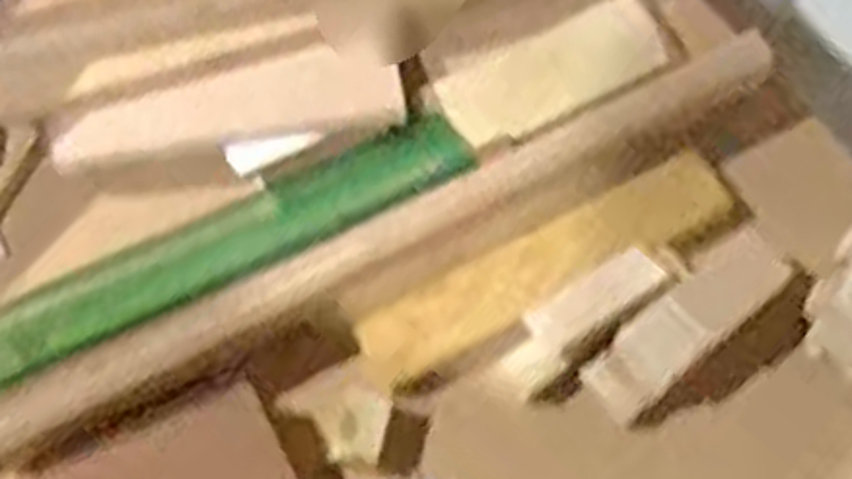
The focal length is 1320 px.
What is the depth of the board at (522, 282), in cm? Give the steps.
Edges: (363, 371), (720, 177)
Physical size ~ 20.1 cm
Size in pixels = sqrt((720 - 363)**2 + (371 - 177)**2) = 406 px
Depth = focal length * physical size / size in pixels = 1320 * 20.1 / 406 = 65.3 cm
